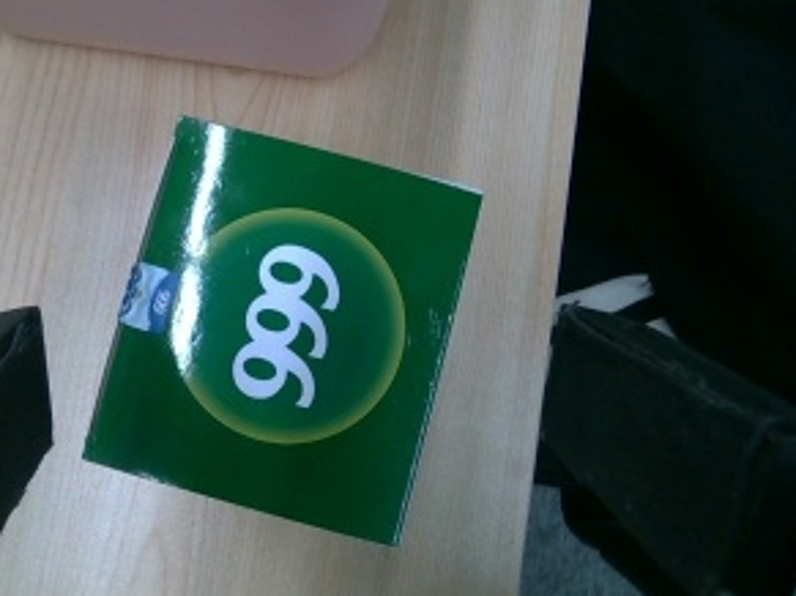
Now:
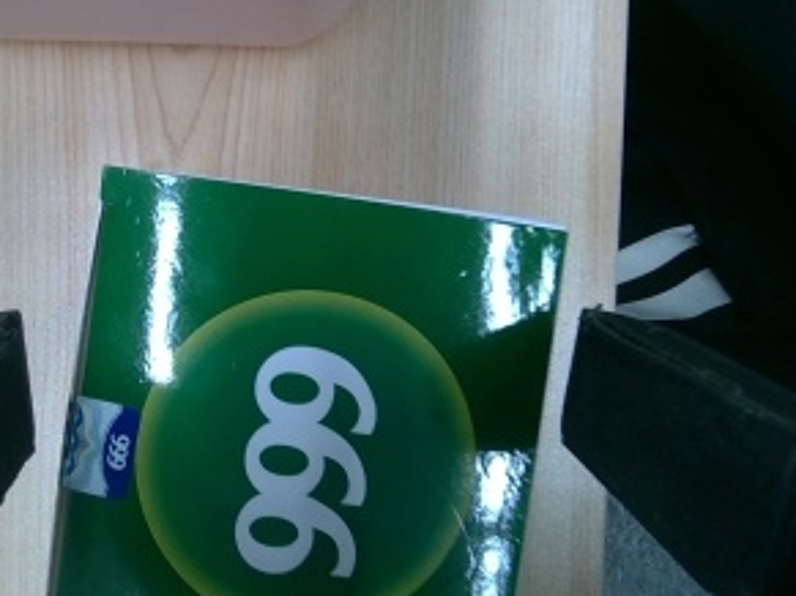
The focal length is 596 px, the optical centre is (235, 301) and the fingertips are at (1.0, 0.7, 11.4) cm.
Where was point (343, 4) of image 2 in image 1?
[360, 47]
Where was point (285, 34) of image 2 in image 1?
[314, 64]
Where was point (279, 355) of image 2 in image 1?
[278, 249]
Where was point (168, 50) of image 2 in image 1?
[225, 71]
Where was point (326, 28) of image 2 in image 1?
[346, 66]
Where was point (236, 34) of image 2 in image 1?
[276, 59]
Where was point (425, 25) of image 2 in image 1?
[423, 75]
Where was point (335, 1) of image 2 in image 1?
[352, 44]
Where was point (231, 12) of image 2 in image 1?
[274, 44]
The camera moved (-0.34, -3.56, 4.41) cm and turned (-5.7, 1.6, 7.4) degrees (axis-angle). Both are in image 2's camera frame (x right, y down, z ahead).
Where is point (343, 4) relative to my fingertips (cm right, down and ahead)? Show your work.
Match in image 1: (360, 47)
Lens distortion: small
Corrected for the turn = (360, 47) rotated by (5.7, -1.6, -7.4) degrees = (309, -39)
Parallax in y = -39 − 4 = -43 px
Pixels from centre = -39 − 301 = -340 px
Depth = (focal length × move down − pixels from centre × move ahead) / parallax = (596 × (-3.56) − (-340) × 4.41) / (-43) = (-2121.76 − (-1499.4)) / (-43) = -622.36 / (-43) = 14.5 cm
Right of the camera = (x − centre x) × depth / focal length = (343 − 235) × 14.5 / 596 = 2.6 cm
Down from the camera = (y − centre y) × depth / focal length = (4 − 301) × 14.5 / 596 = -7.2 cm
Offset = (right, down, depth) − fingertips = (2.6, -7.2, 14.5) − (1.0, 0.7, 11.4) = (1.6, -7.9, 3.1) cm
Between the fingers? no
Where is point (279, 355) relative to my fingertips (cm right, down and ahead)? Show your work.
Match in image 1: (278, 249)
Lens distortion: small
Corrected for the turn = (278, 249) rotated by (5.7, -1.6, -7.4) degrees = (251, 185)
Parallax in y = 185 − 355 = -170 px
Pixels from centre = 185 − 301 = -116 px
Depth = (focal length × move down − pixels from centre × move ahead) / parallax = (596 × (-3.56) − (-116) × 4.41) / (-170) = (-2121.76 − (-511.56)) / (-170) = -1610.2 / (-170) = 9.5 cm
Right of the camera = (x − centre x) × depth / focal length = (279 − 235) × 9.5 / 596 = 0.7 cm
Down from the camera = (y − centre y) × depth / focal length = (355 − 301) × 9.5 / 596 = 0.9 cm
Offset = (right, down, depth) − fingertips = (0.7, 0.9, 9.5) − (1.0, 0.7, 11.4) = (-0.3, 0.2, -1.9) cm
Between the fingers? yes
